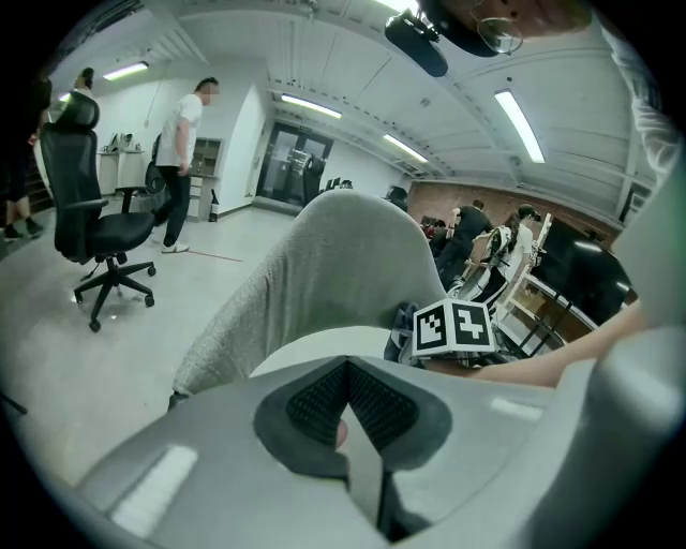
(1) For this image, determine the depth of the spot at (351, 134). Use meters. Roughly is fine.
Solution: 3.57 meters.
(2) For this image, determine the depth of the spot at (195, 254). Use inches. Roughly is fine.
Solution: 48 inches.
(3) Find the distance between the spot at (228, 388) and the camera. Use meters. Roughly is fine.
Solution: 0.07 meters.
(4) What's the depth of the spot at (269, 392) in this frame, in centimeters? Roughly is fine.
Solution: 7 centimeters.
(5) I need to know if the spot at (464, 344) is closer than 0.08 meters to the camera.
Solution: No.
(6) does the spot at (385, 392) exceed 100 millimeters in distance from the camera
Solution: No.
